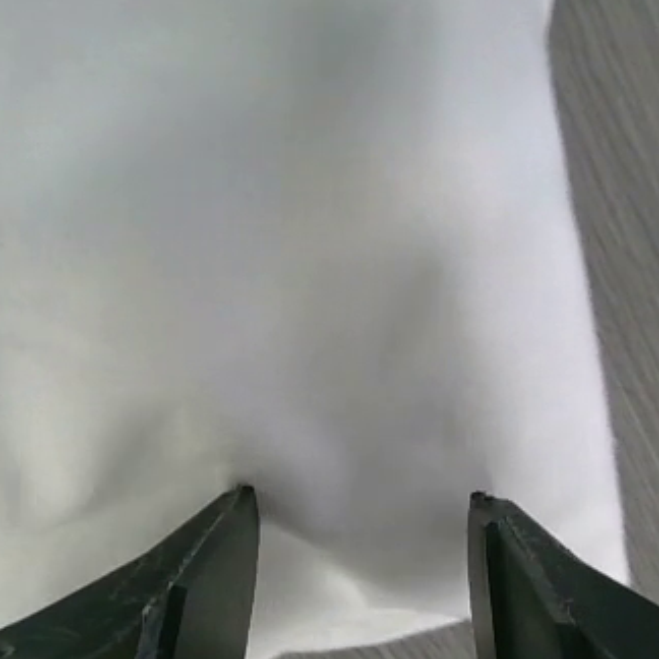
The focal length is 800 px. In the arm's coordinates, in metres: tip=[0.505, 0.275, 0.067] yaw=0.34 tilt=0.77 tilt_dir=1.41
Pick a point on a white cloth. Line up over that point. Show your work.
White cloth: at (123, 224)
Going straight down, the gripper lands at: (332, 488)
Gap right in the picture ≈ -0.039 m
Gap up in the picture ≈ 0.053 m
Picture right, in the arm's axes = (cos(yaw), sin(yaw)) = (cos(0.34), sin(0.34)) = (0.943, 0.333)
Picture up, in the arm's axes = (-sin(yaw), cos(yaw)) = (-0.333, 0.943)
Move = gap right · picture right + gap up · picture up = -0.039 · (0.943, 0.333) + 0.053 · (-0.333, 0.943) = (-0.054, 0.037) m
New position = tip + move = (0.505, 0.275) + (-0.054, 0.037) = (0.451, 0.312) m
Length of the move = √((-0.054)² + 0.037²) = 0.065 m
Lined up before the move (within 0.02 m)? 0.065 ≥ 0.02, so no
